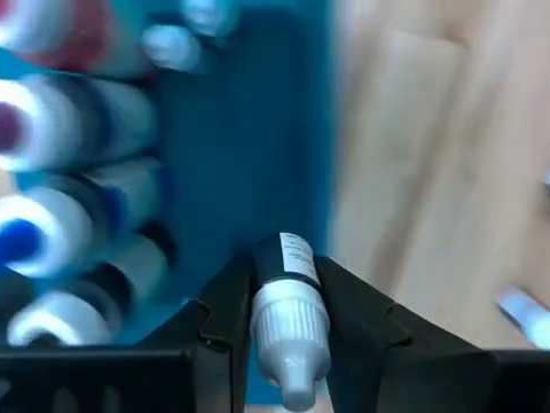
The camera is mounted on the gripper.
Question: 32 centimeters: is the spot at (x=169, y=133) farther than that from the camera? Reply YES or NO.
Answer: NO

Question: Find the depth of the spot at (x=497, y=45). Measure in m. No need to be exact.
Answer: It's roughly 0.18 meters from the lens.

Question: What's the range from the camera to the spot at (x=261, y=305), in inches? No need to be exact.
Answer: It's about 3 inches away.

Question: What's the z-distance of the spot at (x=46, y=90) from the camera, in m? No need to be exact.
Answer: About 0.11 meters.

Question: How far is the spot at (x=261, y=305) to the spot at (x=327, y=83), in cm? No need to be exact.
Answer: It comes to 14 centimeters.

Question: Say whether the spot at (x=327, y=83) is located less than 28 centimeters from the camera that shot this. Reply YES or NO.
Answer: YES

